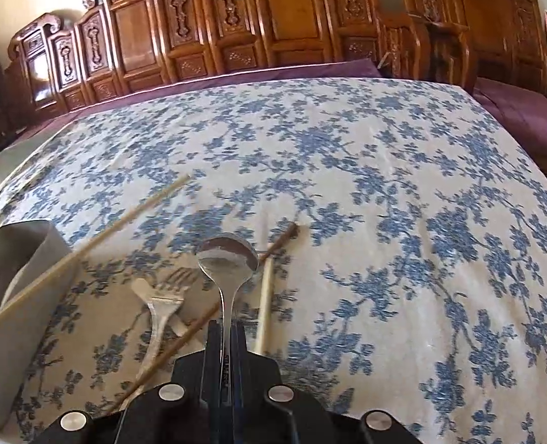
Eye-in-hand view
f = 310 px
The real-world distance between the steel spoon at column 226, row 261 and the spot at pixel column 461, row 107 is approximately 533 mm.
Comparing the steel spoon at column 226, row 261 and the spot at pixel column 461, row 107, the smaller distance from the camera belongs to the steel spoon at column 226, row 261.
Depth-wise, of the spot at pixel column 278, row 281 and the spot at pixel column 95, row 9, the nearer is the spot at pixel column 278, row 281.
From where the picture was taken, the spot at pixel column 230, row 41 is about 1142 mm away.
Depth-wise, the spot at pixel column 207, row 8 exceeds the spot at pixel column 356, row 251 by 836 mm.
The spot at pixel column 189, row 73 lies at roughly 1235 mm from the camera.
The estimated distance from the spot at pixel column 230, row 41 to the spot at pixel column 189, row 73 is 233 mm.
